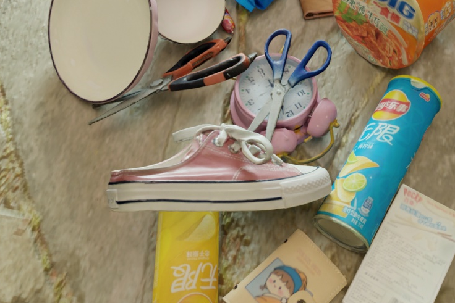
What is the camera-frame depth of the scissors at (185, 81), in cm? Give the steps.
Edge pixels: (93, 119), (248, 67)
True size across the line of sight ≈ 20.7 cm
Size in the image = √((248 − 93)² + (119 − 67)²) = 163 px
Focal length ≈ 570 px
Depth = focal length × true size / size in the image = 570 × 20.7 / 163 = 72.4 cm
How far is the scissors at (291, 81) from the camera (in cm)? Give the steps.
Edge pixels: (285, 29), (253, 131)
True size across the line of sight ≈ 12.9 cm
Size in the image = √((285 − 253)² + (131 − 29)²) = 107 px
Depth = focal length × true size / size in the image = 570 × 12.9 / 107 = 68.7 cm
